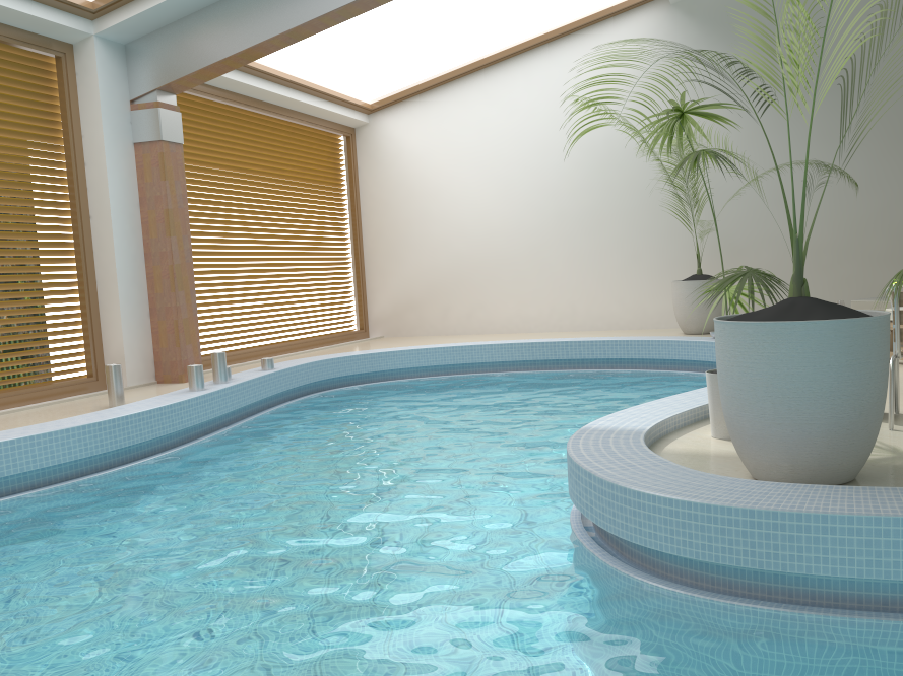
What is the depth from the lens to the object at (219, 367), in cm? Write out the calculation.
Edges: (219, 351), (222, 383)
True size across the view ~ 26.0 cm
Size in pixels = sqrt((222 - 219)**2 + (383 - 351)**2) = 32 px
Focal length ~ 900 px
Depth = focal length * true size / size in pixels = 900 * 26.0 / 32 = 731.2 cm
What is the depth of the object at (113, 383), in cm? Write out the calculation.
Edges: (113, 363), (117, 406)
True size across the view ~ 32.4 cm
Size in pixels = sqrt((117 - 113)**2 + (406 - 363)**2) = 43 px
Depth = focal length * true size / size in pixels = 900 * 32.4 / 43 = 678.1 cm
